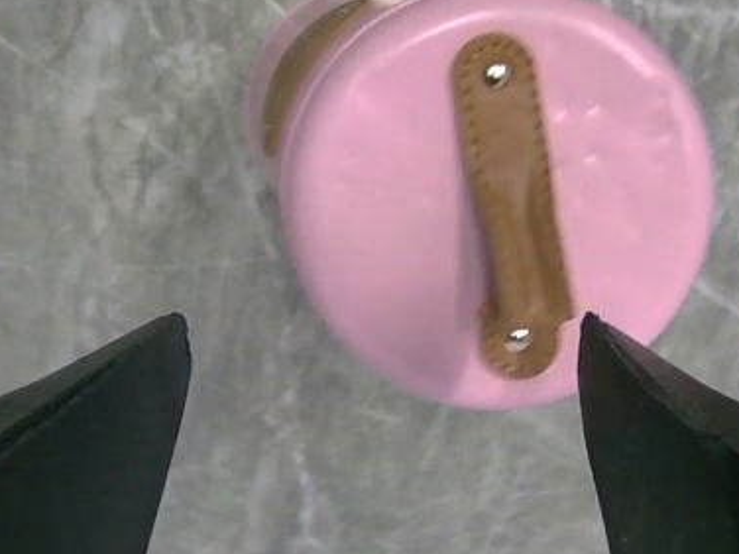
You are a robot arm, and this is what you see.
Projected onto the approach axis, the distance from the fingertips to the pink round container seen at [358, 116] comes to 5.1 cm.
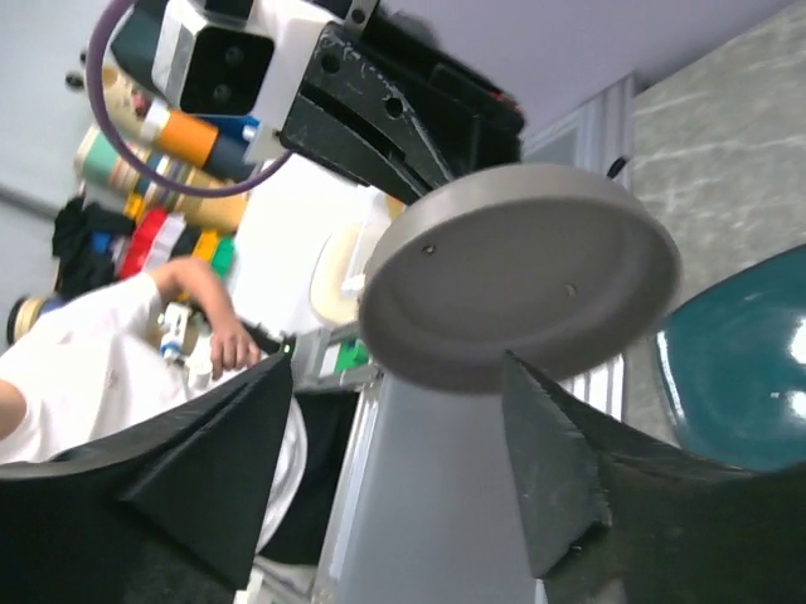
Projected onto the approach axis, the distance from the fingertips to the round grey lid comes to 4.9 cm.
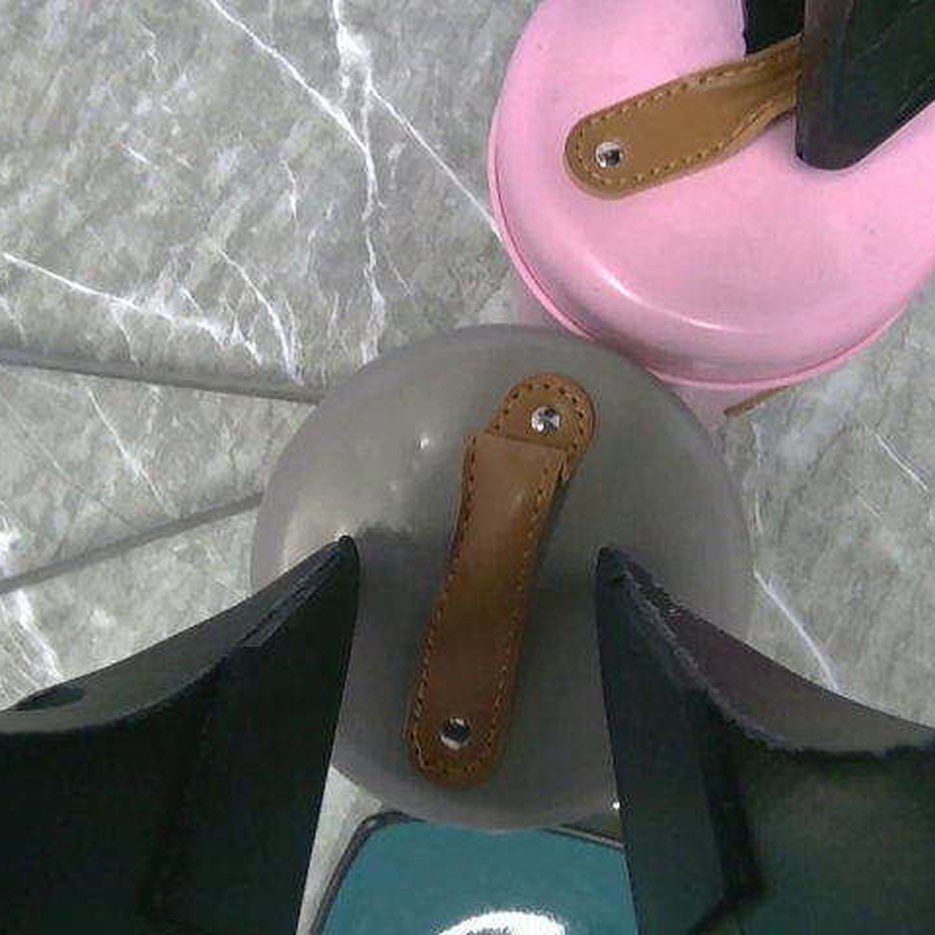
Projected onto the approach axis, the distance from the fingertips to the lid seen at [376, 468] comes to 1.8 cm.
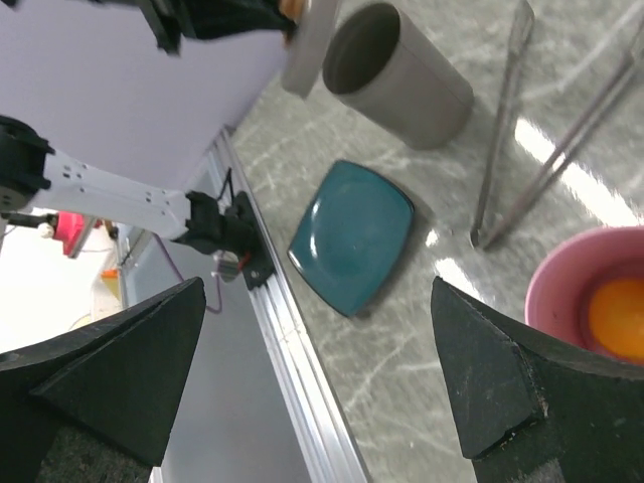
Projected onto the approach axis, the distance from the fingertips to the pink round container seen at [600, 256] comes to 8.9 cm.
